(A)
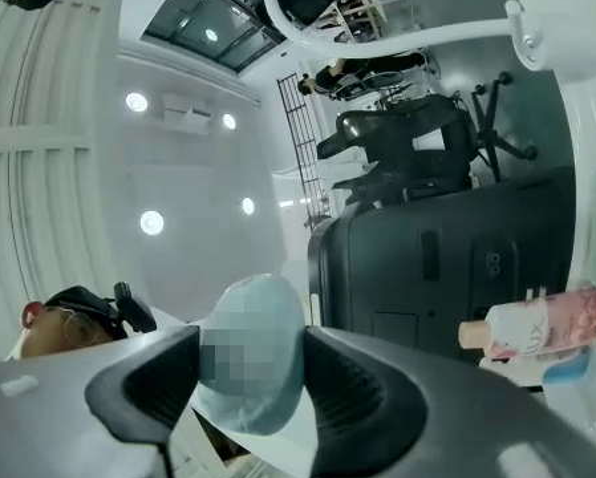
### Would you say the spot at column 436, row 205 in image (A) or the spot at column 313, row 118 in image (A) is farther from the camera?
spot at column 313, row 118 in image (A)

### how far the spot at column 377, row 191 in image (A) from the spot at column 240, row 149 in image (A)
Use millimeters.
5784

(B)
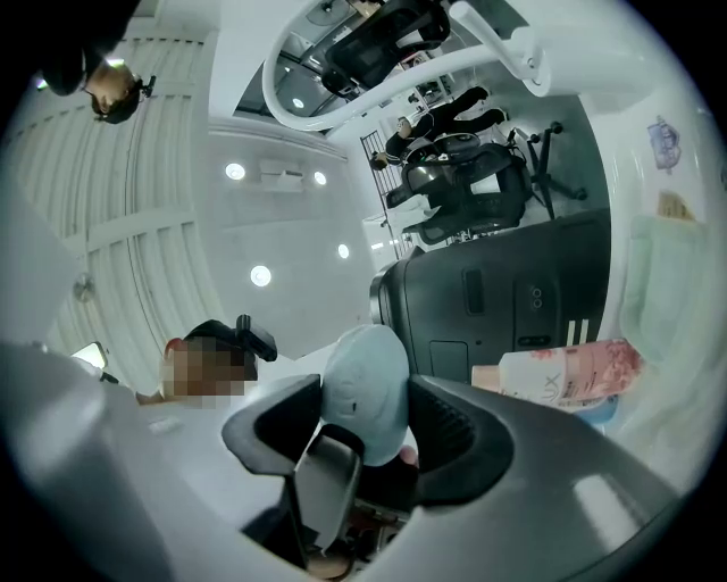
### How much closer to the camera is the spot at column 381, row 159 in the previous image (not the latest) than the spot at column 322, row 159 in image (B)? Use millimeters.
4284

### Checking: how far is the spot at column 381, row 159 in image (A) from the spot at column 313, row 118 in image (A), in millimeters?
5282

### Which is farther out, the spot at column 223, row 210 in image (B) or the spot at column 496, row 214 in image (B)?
spot at column 223, row 210 in image (B)

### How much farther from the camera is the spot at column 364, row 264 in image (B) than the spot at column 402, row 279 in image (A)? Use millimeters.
6256

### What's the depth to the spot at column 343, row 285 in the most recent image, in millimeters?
5918

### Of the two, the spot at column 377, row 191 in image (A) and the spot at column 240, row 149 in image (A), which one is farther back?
spot at column 240, row 149 in image (A)

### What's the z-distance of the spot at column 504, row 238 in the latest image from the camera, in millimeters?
375

